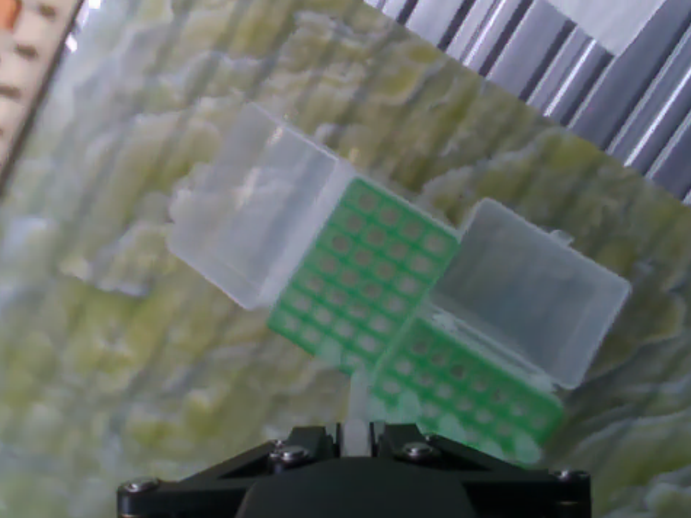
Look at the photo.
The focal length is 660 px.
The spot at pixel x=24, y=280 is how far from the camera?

23.6 in.

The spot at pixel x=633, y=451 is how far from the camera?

23.7 in.

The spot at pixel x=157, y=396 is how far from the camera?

24.3 in.

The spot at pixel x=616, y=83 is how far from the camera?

21.0 in.

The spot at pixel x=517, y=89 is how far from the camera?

21.2 in.

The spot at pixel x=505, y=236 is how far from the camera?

22.0 in.

